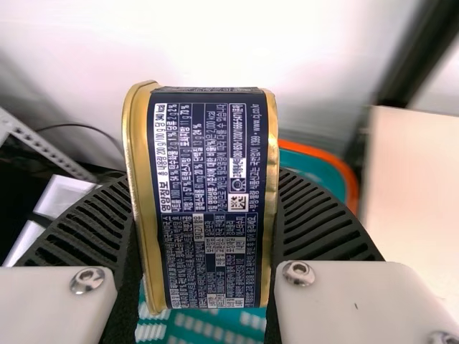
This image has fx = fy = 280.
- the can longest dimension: 3 inches.
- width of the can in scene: 2 inches.
